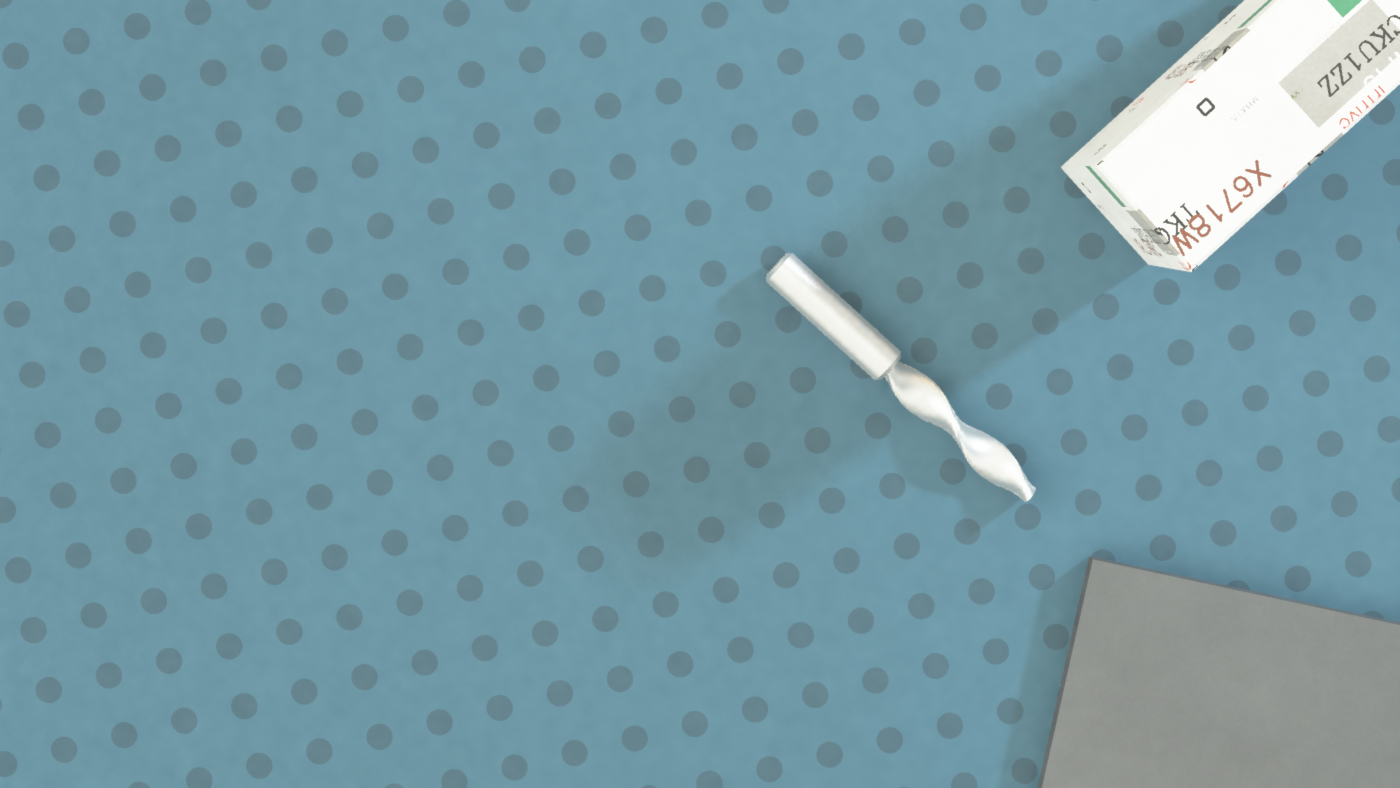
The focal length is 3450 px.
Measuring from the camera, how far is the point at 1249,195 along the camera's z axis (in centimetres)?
71.4

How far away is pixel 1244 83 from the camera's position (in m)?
0.713

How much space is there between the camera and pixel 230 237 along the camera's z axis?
784 millimetres

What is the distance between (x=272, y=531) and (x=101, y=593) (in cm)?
4.2

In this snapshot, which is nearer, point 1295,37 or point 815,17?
point 1295,37

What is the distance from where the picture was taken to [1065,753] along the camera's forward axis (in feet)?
2.573

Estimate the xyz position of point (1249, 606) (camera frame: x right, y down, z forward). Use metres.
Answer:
(0.125, 0.048, 0.782)

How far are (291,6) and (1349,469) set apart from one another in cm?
26.3

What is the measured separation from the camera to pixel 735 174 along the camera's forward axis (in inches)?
30.85

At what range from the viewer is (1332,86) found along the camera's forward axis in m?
0.713

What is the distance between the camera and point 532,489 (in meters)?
0.788

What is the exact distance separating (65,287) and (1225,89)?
266 mm

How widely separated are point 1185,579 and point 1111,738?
0.131 feet

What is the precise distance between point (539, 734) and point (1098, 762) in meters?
0.128

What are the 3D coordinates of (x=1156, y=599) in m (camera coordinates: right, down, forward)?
(0.104, 0.047, 0.782)

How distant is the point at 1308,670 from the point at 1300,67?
0.149m

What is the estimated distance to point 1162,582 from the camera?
0.782 m

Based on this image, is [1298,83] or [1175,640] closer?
[1298,83]

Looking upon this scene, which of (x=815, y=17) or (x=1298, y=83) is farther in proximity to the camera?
(x=815, y=17)

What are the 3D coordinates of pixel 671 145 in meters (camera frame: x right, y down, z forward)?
(-0.006, -0.056, 0.783)

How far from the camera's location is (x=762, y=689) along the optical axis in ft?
2.594
